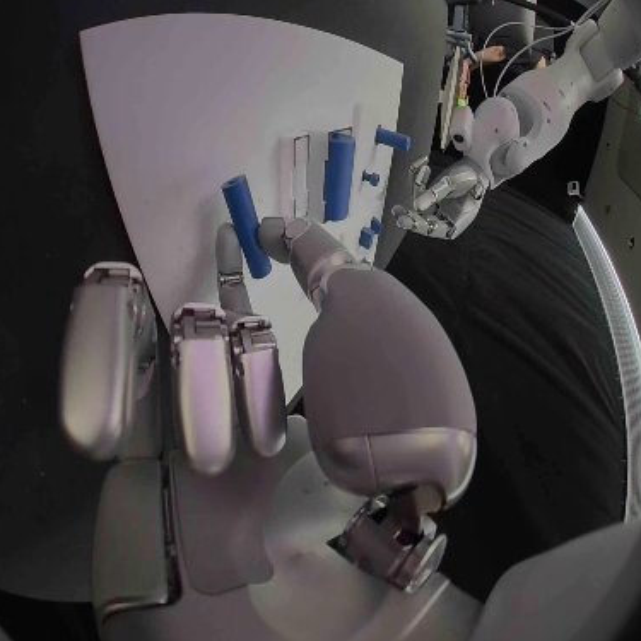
- In terms of distance to the camera, which is greater: the spot at pixel (277, 284) or the spot at pixel (436, 265)?
- the spot at pixel (436, 265)
- For the spot at pixel (344, 195) and the spot at pixel (426, 111), whose distance to the camera is larger?
- the spot at pixel (426, 111)
- In this image, is the spot at pixel (195, 52) over 3.3 centimetres away from the camera?
- yep
- which is nearer, the spot at pixel (183, 180) or the spot at pixel (332, 212)
- the spot at pixel (183, 180)
